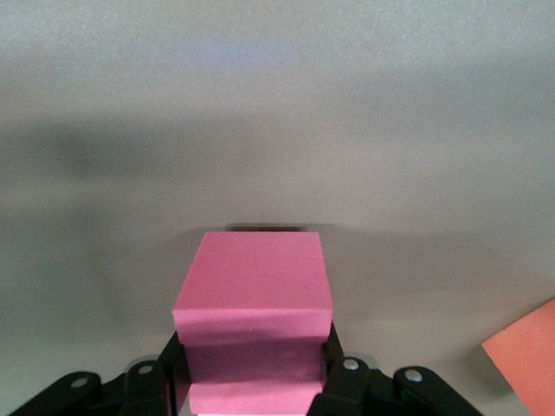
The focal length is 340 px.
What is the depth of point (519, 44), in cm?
15.2
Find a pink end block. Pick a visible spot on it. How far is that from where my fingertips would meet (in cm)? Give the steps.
Where the fingertips would meet: pixel (257, 331), depth ≈ 16.4 cm
Pink end block: pixel (253, 307), depth ≈ 12.5 cm
Ahead = object depth - fingertip depth = 12.5 - 16.4 = -3.9 cm
Right of the fingertips ≈ 0.1 cm
Down from the fingertips ≈ -2.3 cm
Total distance = √(ahead² + right² + down²) = √((-3.9)² + 0.1² + (-2.3)²) = 4.5 cm
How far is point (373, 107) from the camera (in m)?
0.164
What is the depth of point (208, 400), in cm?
14.1
